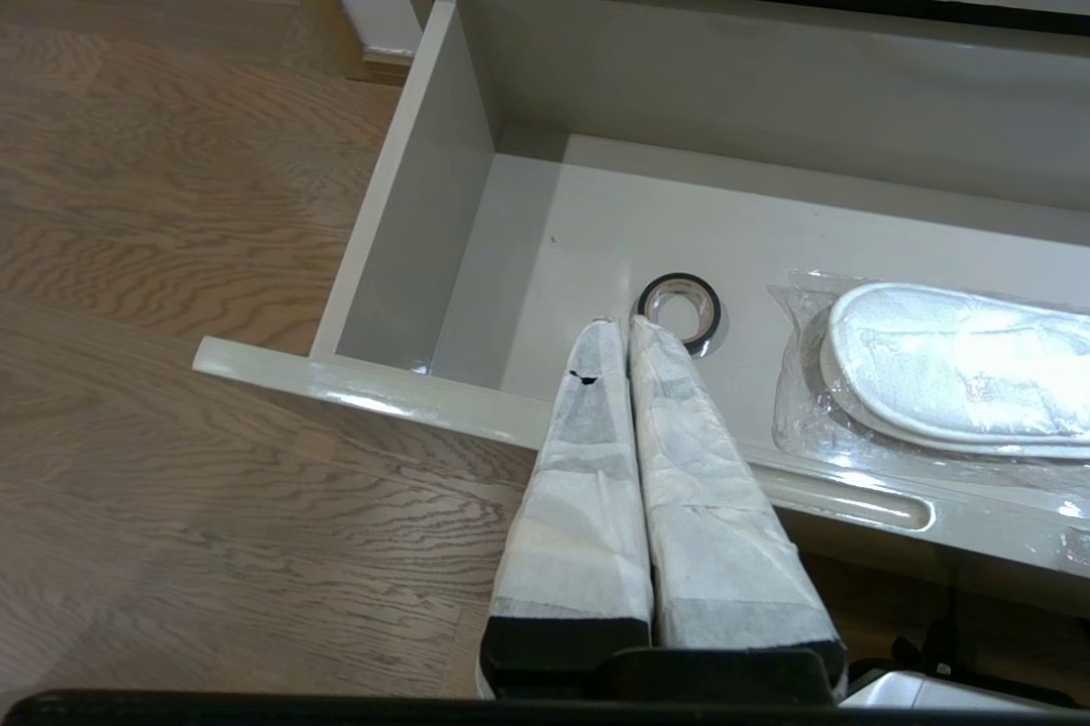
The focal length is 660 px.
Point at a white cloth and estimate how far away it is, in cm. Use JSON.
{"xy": [973, 374], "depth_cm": 45.8}
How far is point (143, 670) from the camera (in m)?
0.870
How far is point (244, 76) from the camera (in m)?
1.176
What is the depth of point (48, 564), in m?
0.932
